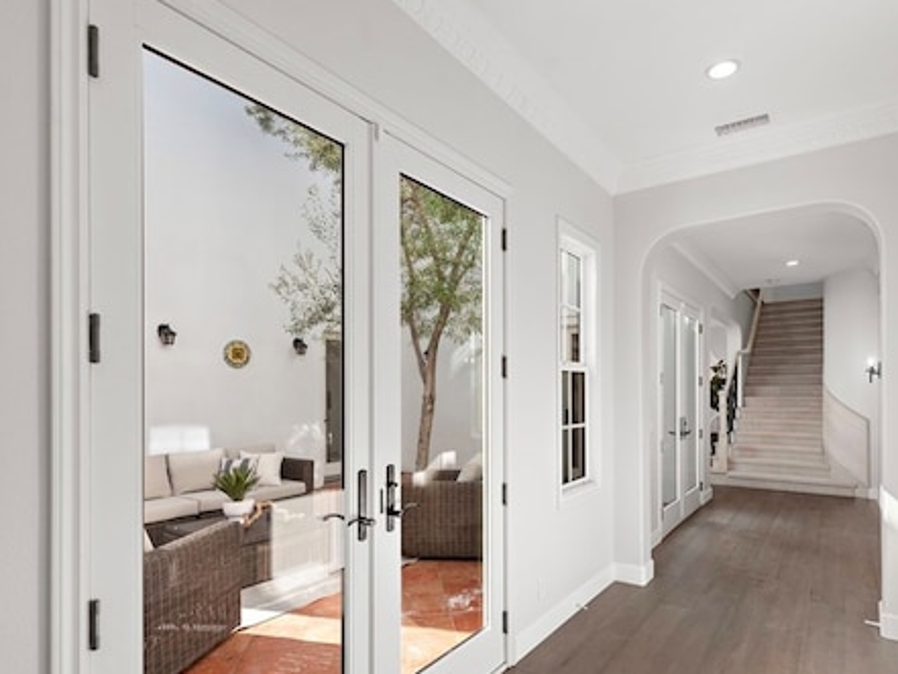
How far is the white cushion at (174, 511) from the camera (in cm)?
154.4
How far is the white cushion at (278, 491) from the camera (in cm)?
186.0
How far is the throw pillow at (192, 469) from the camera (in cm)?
161.9
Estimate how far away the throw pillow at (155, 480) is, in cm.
150.5
